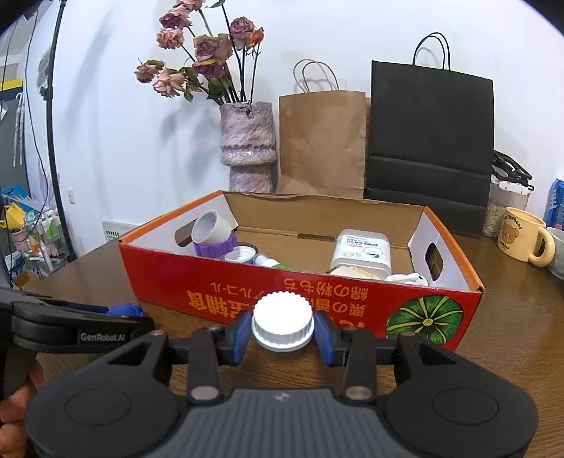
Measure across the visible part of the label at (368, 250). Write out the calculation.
Real span ≈ 6.1 cm
Edge pixels: (336, 246), (390, 253)
Apparent span = √((390 - 336)² + (253 - 246)²) = 54 px
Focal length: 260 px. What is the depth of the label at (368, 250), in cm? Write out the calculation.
Distance = focal length × real span / apparent span = 260 × 6.1 / 54 = 29.4 cm
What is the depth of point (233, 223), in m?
0.446
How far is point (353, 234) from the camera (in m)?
0.311
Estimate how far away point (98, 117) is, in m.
0.850
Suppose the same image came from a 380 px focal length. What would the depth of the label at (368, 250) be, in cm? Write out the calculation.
Distance = focal length × real span / apparent span = 380 × 6.1 / 54 = 42.9 cm
